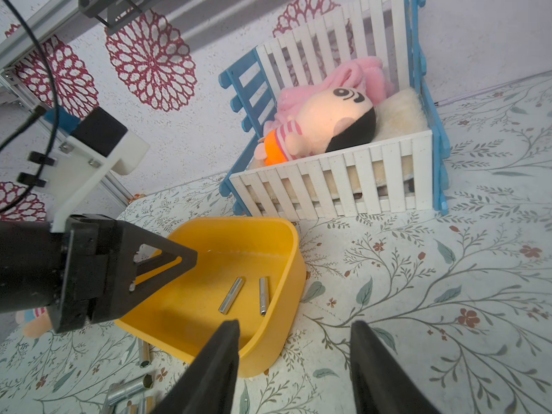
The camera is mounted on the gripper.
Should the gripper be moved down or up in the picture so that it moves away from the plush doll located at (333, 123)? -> down
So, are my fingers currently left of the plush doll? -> Yes.
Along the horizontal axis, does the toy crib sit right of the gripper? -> No.
